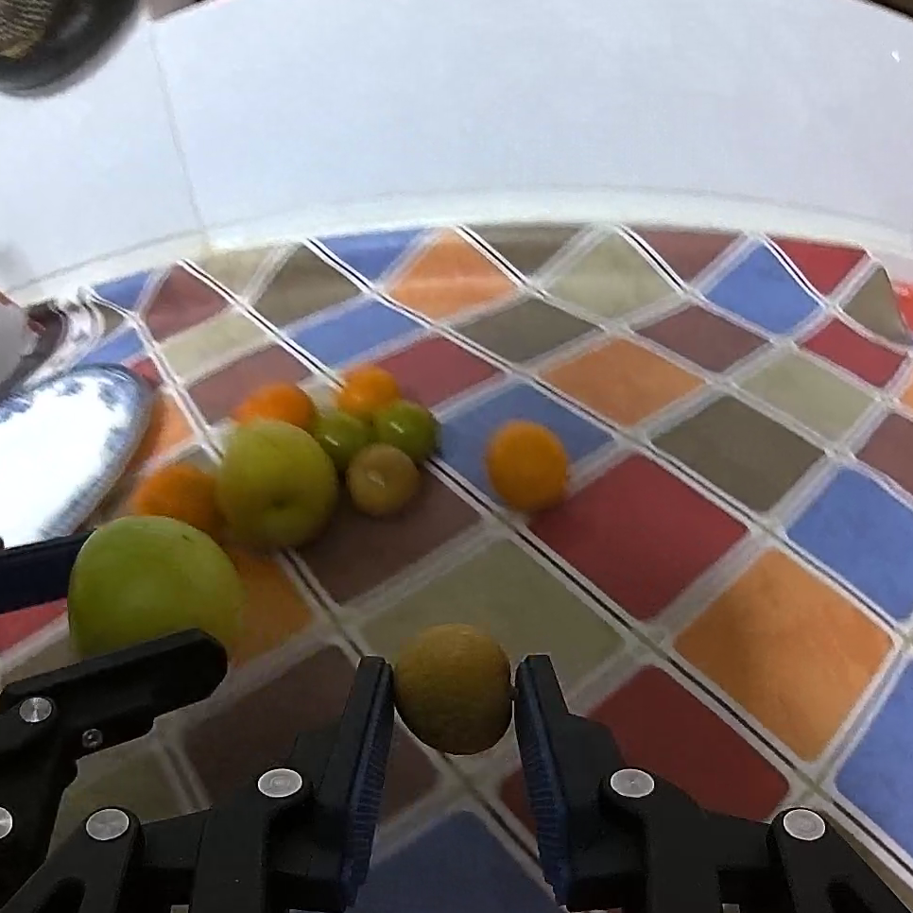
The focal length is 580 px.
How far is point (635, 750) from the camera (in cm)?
16.3
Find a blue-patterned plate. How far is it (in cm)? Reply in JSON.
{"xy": [32, 469], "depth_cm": 29.7}
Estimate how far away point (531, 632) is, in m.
0.198
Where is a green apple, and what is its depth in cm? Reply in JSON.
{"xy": [280, 486], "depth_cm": 21.0}
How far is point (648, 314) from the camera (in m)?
0.344
